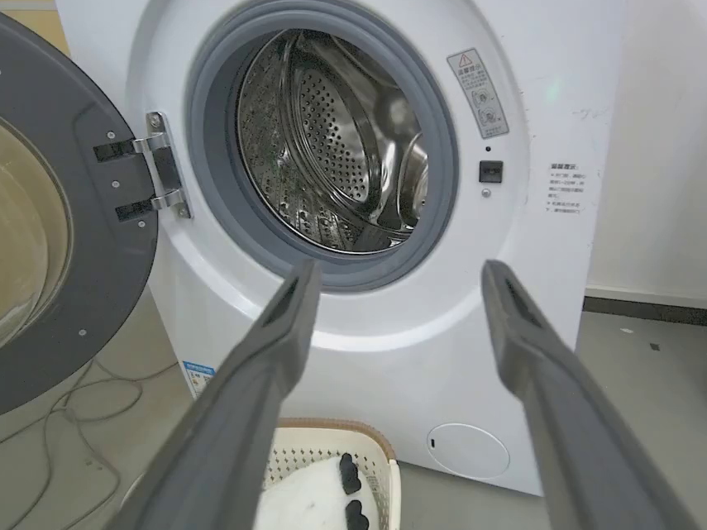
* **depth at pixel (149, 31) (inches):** 18.2
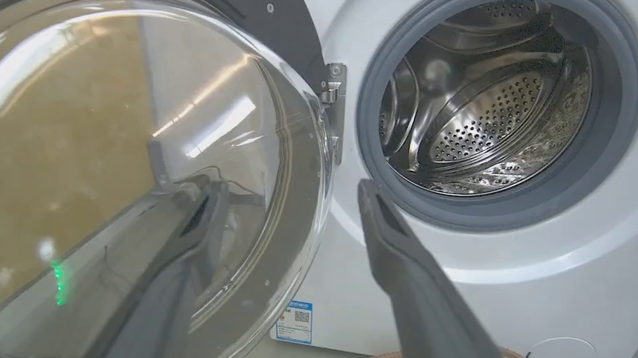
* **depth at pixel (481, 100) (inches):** 30.8
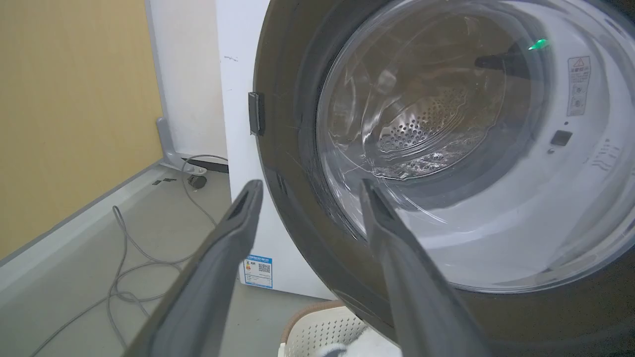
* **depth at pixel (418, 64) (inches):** 12.9
